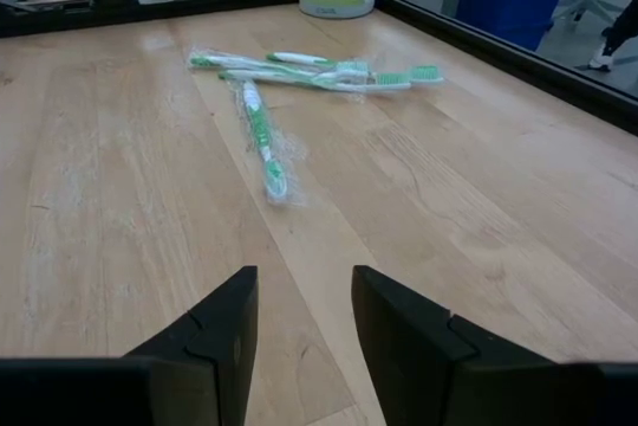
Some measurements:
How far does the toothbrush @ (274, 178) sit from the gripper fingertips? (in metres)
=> About 0.152 m.
